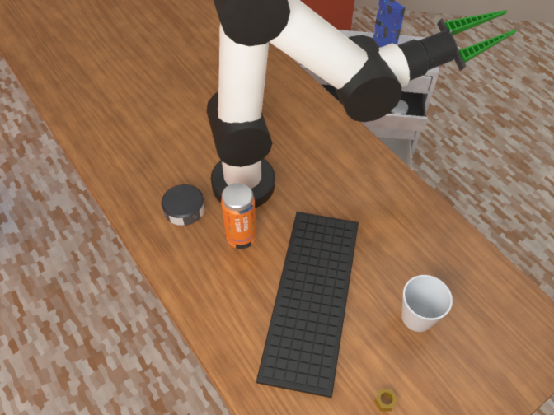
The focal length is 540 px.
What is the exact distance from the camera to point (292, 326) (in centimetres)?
96.4

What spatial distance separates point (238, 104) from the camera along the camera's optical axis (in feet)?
3.042

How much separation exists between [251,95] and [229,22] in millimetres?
164

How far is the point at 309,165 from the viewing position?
1.202 meters

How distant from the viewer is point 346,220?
1101 mm

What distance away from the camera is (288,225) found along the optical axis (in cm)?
111.0

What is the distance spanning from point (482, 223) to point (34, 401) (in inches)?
68.18

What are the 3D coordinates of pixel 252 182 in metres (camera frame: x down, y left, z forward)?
(-0.051, 0.049, 1.108)

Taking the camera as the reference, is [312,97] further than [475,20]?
Yes

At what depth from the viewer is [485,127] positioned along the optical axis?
2.452m

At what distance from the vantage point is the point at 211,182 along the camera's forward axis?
1.135 meters

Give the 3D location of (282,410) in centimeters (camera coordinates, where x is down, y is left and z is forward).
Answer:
(33.7, -0.9, 89.7)

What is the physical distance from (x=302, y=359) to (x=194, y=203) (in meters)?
0.380

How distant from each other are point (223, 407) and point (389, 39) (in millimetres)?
1424

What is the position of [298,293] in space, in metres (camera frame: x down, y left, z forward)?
(0.160, -0.041, 1.002)

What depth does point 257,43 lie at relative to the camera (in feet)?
2.659

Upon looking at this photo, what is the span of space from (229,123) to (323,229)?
28.9cm

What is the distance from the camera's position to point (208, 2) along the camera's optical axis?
1.551 m

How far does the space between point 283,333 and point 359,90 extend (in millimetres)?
441
